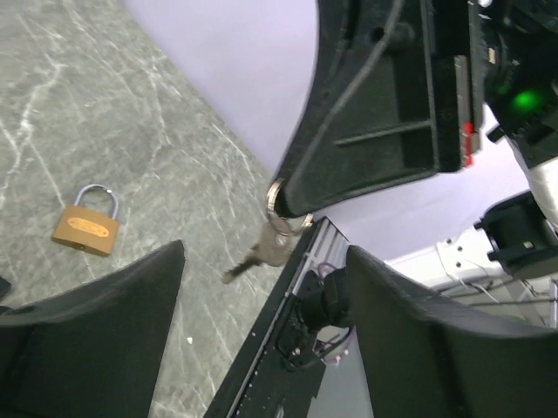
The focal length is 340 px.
Q: What is the position of the key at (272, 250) in inches, measured from the camera along the axes x right, y forward, z up?
A: (-0.1, 5.1, -0.6)
Q: What is the 3D position of the brass padlock relative to the camera, given as x, y, z in inches with axes x right, y forward, z up?
A: (-9.4, 16.6, -0.9)
